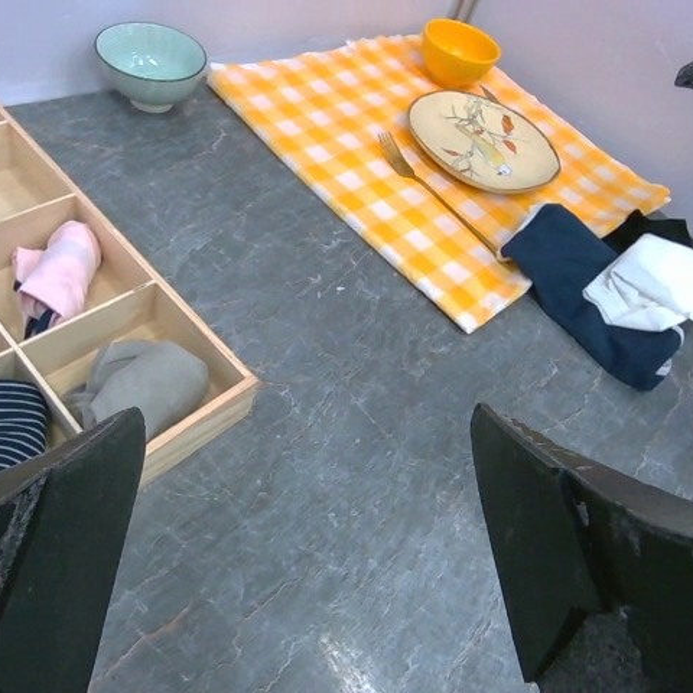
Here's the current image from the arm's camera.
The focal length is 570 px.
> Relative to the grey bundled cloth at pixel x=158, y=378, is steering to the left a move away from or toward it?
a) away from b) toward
b) toward
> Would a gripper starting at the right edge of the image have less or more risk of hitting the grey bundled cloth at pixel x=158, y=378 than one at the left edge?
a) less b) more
a) less
